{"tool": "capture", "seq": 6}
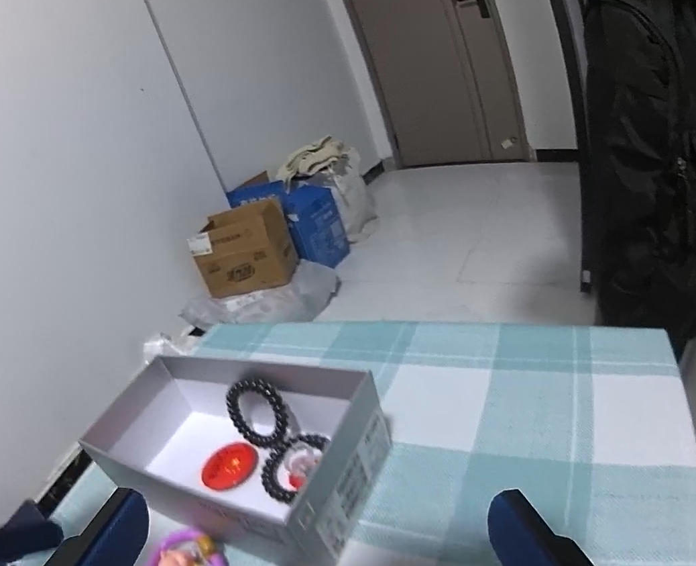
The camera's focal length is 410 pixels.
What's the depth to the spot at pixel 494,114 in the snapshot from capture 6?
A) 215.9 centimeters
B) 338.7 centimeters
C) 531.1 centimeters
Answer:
A
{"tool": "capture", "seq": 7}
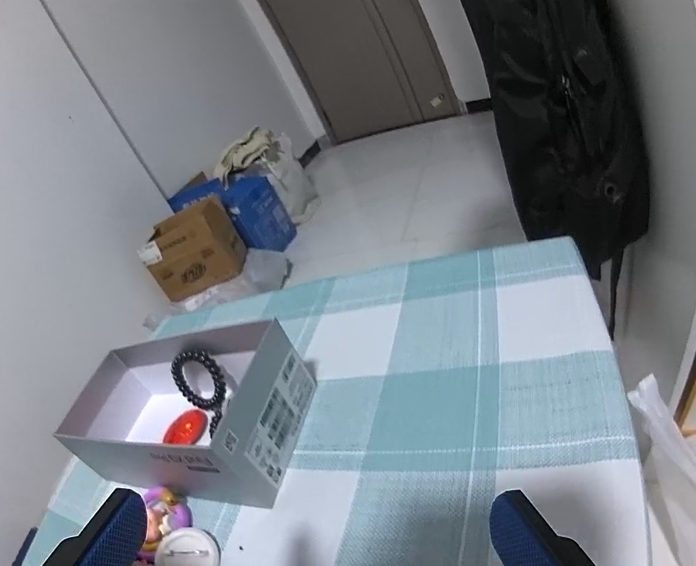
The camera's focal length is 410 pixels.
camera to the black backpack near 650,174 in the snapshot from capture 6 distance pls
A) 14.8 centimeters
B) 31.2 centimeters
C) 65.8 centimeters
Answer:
B
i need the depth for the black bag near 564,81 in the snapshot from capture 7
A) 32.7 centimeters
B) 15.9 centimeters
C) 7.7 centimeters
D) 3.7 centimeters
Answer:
A
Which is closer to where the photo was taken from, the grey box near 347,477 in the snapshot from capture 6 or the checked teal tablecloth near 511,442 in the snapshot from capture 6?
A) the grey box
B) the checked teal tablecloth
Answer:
A
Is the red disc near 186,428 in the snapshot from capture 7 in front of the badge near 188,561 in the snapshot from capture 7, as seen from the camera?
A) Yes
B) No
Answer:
B
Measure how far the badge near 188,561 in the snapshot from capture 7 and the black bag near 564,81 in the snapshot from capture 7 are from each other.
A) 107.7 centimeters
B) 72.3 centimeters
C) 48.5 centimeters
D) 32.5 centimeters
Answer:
C
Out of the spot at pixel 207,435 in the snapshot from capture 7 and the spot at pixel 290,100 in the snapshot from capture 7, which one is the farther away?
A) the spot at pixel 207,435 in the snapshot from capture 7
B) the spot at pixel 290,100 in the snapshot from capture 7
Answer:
B
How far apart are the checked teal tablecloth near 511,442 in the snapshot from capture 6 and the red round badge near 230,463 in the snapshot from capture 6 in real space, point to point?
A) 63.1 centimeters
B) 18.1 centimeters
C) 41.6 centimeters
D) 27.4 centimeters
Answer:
B
